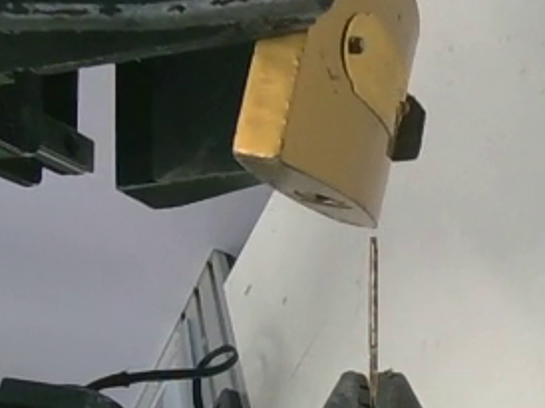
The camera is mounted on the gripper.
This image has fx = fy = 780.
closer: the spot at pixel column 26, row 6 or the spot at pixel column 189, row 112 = the spot at pixel column 26, row 6
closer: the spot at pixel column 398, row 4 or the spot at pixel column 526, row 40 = the spot at pixel column 398, row 4
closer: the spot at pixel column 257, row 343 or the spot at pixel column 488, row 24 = the spot at pixel column 488, row 24
